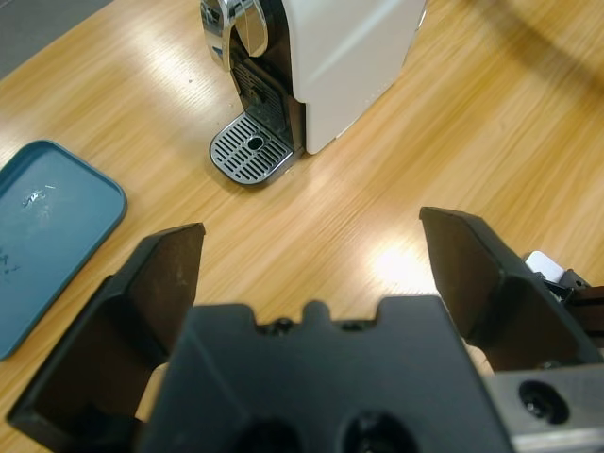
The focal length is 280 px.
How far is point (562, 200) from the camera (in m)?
0.348
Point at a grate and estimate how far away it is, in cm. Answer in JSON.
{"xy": [246, 151], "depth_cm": 32.7}
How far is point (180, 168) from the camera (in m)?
0.347
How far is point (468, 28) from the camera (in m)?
0.418
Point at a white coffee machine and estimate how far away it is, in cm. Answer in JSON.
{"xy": [309, 63], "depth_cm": 21.8}
